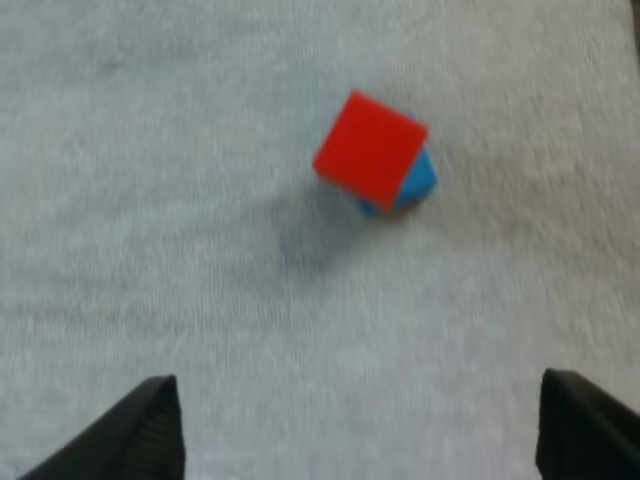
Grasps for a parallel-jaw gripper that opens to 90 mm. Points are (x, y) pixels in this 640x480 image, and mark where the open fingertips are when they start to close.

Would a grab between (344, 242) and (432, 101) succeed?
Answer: Yes

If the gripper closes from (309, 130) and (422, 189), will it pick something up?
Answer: Yes

